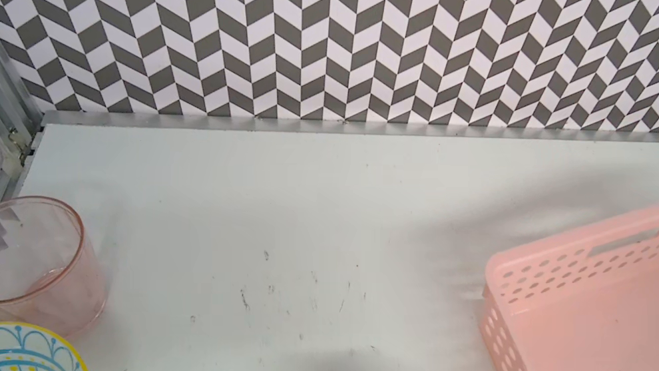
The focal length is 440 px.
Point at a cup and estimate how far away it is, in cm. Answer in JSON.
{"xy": [19, 260], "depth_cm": 32.2}
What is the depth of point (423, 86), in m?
0.484
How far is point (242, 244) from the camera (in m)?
0.394
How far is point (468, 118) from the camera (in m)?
0.521
